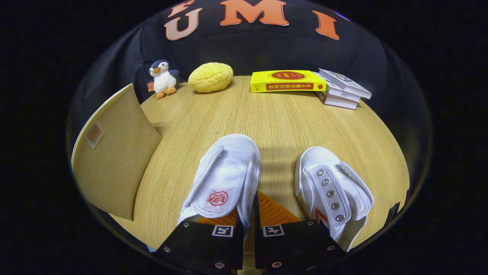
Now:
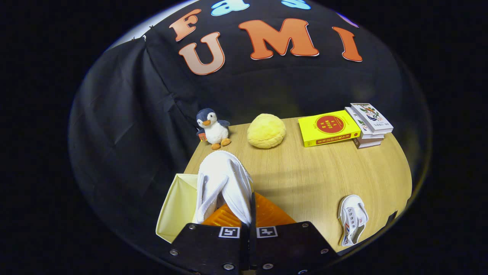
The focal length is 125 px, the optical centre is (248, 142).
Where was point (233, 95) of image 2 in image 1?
[195, 55]
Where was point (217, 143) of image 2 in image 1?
[161, 92]
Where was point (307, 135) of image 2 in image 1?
[255, 79]
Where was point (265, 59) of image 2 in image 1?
[232, 25]
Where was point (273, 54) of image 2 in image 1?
[241, 21]
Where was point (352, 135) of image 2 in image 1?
[315, 86]
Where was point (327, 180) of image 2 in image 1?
[274, 124]
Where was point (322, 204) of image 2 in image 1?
[263, 155]
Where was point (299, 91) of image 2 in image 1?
[261, 52]
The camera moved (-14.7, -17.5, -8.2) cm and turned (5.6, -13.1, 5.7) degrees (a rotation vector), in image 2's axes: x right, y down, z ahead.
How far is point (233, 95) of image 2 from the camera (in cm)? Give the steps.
In image 1: (195, 55)
Lens distortion: too large to triangulate
Depth ≈ 72.7 cm
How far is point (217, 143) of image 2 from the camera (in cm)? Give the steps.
In image 1: (161, 92)
Lens distortion: too large to triangulate
Depth ≈ 62.4 cm
